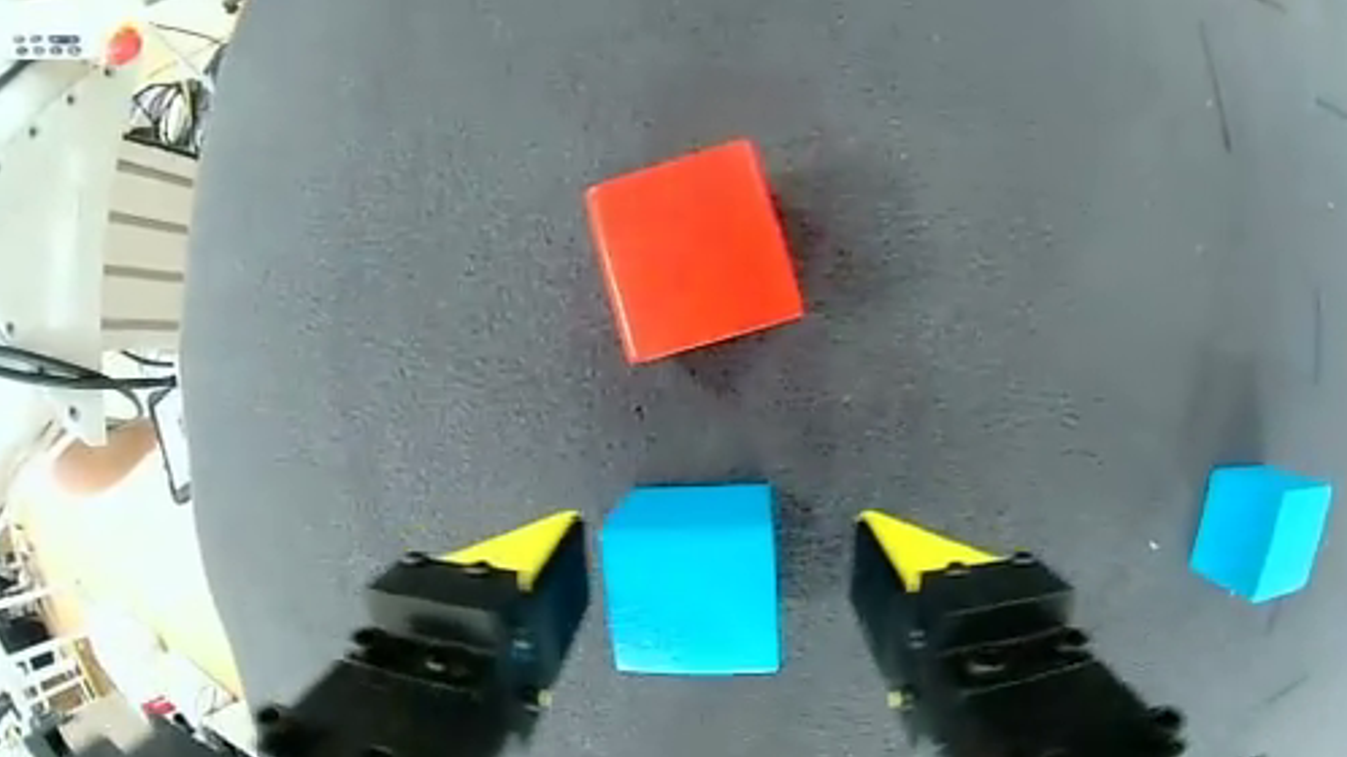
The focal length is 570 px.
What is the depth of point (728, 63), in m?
0.117
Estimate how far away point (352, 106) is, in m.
0.122
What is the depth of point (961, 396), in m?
0.113
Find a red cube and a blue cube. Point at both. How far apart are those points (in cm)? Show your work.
Red cube: at (696, 250), depth: about 8.6 cm
Blue cube: at (691, 579), depth: about 8.4 cm
Difference across the image: about 5.2 cm
Depth difference = 8.6 - 8.4 = 0.2 cm
Distance = sqrt(difference across the image^2 + depth difference^2) = sqrt(5.2^2 + 0.2^2) = 5.2 cm
